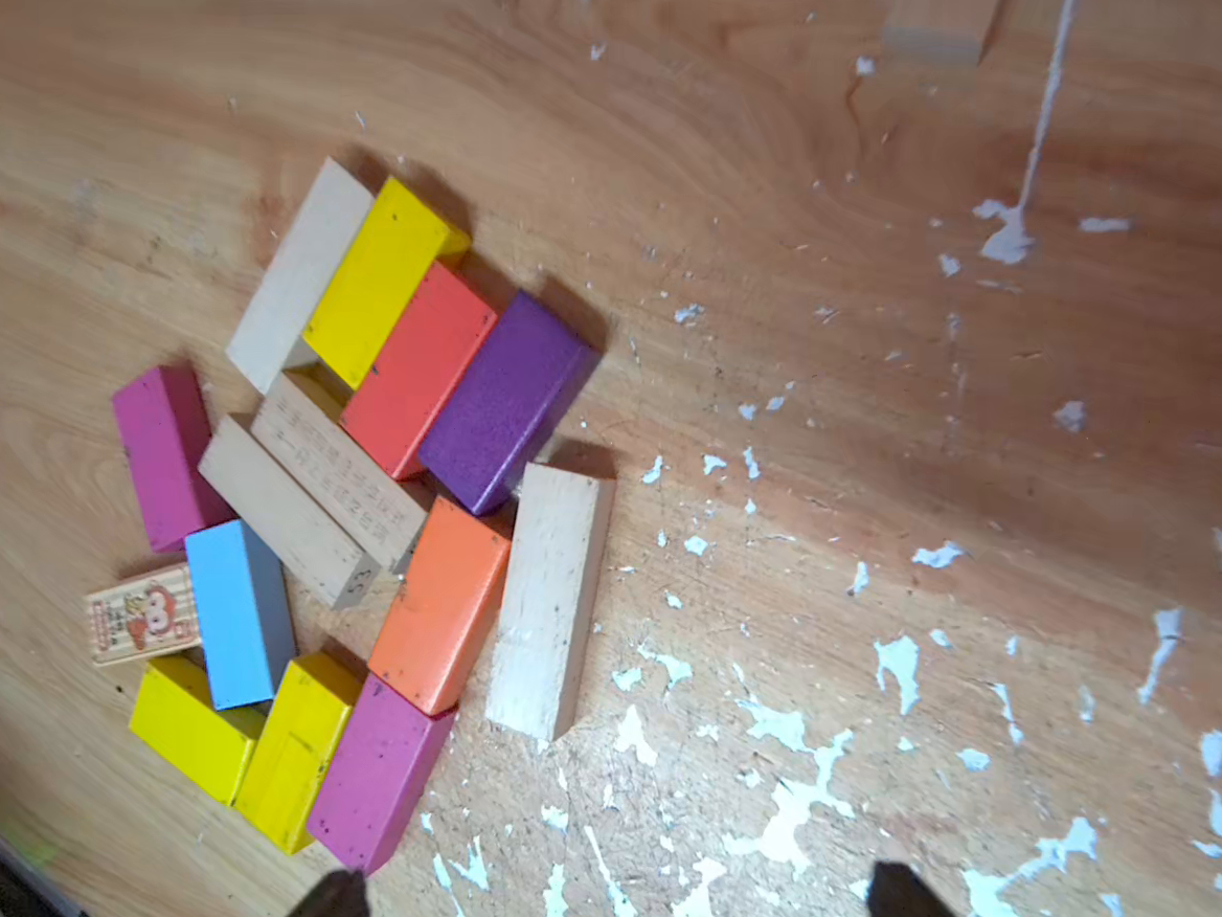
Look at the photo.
Measured side to side, is the blue block at (233, 566) larger than 0.8 inches? (Y/N)
Y

Looking at the plain wood block at (568, 501), how wide is it?
Around 1.1 inches, I'd say.

How much length does the plain wood block at (568, 501) have?
About 2.9 inches.

Could you estimate how far the plain wood block at (568, 501) is from the camera?
Around 8.1 inches.

